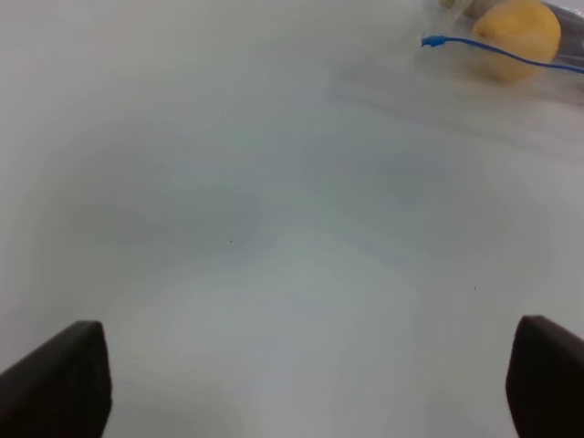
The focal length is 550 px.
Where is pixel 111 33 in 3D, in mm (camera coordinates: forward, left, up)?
(510, 169, 173)

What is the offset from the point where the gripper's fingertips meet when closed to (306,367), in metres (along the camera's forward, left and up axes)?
(0.228, -0.002, -0.062)

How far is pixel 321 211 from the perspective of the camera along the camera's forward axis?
0.425m

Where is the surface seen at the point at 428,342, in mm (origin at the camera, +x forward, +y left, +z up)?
(373, -88, -81)

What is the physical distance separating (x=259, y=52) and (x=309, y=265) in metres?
0.236

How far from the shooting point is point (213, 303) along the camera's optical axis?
369 millimetres

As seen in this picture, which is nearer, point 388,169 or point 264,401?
point 264,401

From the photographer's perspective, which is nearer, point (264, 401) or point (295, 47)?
point (264, 401)

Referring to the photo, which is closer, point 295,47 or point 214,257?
point 214,257

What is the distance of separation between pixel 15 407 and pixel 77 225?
32.1 cm

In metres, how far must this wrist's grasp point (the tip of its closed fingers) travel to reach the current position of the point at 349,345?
0.248

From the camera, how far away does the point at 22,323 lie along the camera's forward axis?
34.3 cm

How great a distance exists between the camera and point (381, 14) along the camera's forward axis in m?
0.591

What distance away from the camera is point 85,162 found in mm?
421

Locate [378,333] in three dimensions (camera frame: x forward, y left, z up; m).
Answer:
(0.372, -0.054, -0.074)

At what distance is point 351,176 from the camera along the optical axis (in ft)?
1.477

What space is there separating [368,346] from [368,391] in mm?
30

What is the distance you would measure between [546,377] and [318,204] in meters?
0.325

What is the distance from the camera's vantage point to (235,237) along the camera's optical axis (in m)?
0.401

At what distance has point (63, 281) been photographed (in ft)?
1.192

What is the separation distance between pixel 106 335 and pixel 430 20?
0.461 metres

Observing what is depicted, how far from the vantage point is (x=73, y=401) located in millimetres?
106

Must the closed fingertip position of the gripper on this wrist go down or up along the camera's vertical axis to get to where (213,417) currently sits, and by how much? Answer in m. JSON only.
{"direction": "down", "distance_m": 0.084}

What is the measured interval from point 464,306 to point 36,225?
0.302 meters

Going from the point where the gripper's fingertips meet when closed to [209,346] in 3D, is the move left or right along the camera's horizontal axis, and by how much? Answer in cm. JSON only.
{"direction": "left", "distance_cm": 5.9}
